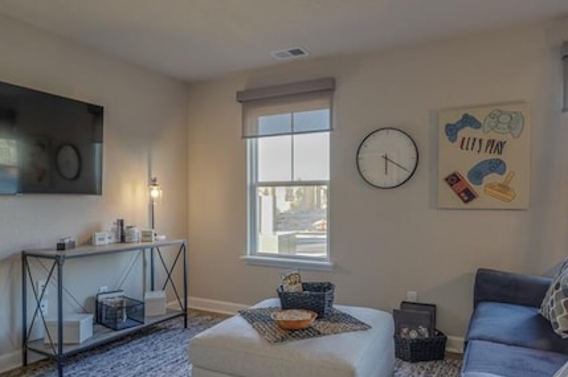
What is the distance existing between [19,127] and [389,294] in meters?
3.17

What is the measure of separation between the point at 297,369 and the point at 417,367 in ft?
4.41

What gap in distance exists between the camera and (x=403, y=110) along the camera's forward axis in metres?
3.43

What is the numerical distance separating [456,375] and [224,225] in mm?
2597

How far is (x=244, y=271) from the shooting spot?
4.11 metres

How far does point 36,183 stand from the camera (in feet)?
9.70

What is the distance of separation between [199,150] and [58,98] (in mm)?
1568

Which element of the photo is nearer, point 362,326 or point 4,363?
point 362,326

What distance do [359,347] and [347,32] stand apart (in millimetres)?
2392

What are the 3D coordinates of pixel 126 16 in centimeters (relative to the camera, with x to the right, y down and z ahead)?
(-114, -124, 292)

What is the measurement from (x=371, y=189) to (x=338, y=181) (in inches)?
12.8

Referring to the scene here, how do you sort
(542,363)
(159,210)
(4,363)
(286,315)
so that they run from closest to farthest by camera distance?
1. (542,363)
2. (286,315)
3. (4,363)
4. (159,210)

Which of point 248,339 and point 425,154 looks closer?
point 248,339

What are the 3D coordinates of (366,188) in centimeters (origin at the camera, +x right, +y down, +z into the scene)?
(74, 1, 355)

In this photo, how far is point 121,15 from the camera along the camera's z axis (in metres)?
2.90

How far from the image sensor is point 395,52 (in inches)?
137

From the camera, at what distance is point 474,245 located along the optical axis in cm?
313

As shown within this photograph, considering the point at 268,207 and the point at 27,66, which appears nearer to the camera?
the point at 27,66

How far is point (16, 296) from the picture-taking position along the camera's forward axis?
2894 mm

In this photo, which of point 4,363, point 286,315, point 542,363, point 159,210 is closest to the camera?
point 542,363

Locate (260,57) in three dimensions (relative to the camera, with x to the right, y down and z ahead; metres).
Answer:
(-0.22, -1.22, 3.75)

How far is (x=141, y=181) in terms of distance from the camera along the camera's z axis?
391 cm

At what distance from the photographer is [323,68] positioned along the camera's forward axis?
3766 mm
